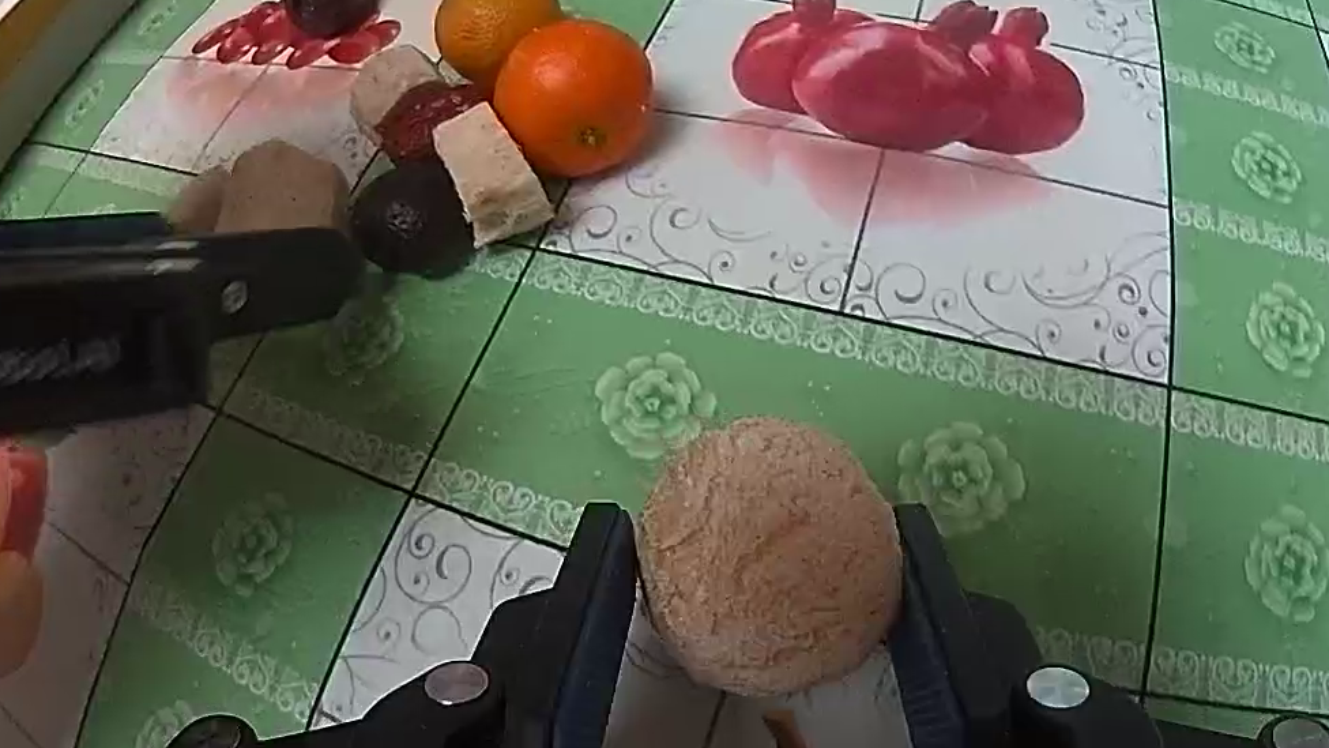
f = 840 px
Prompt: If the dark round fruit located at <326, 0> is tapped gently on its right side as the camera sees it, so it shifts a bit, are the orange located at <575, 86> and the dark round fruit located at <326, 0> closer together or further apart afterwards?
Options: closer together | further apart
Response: further apart

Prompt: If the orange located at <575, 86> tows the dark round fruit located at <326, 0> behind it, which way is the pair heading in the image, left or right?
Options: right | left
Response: right

